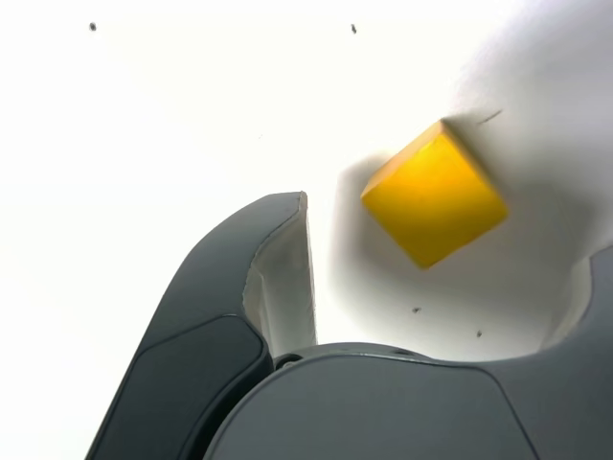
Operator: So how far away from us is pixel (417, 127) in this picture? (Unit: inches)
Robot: Roughly 6.6 in.
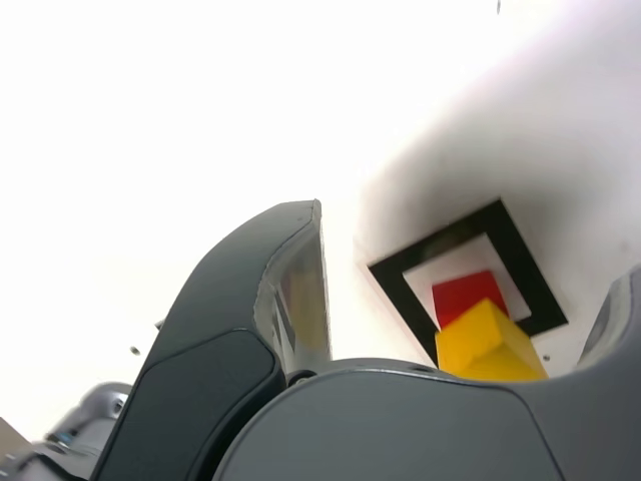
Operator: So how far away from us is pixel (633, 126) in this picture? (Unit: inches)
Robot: Roughly 8.3 in.
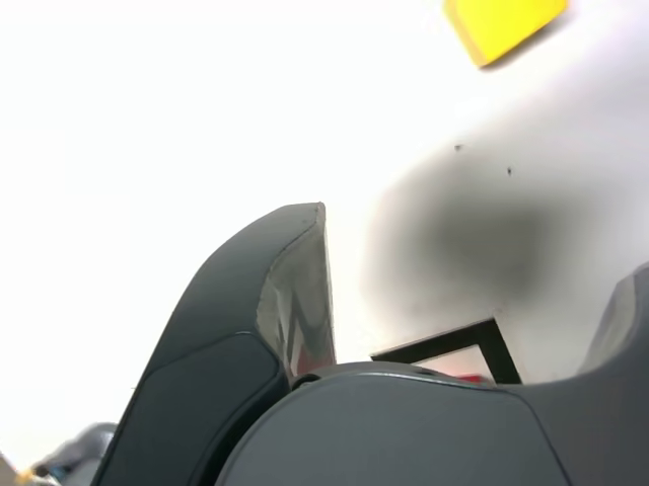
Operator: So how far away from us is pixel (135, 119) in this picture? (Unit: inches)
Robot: Roughly 11.1 in.
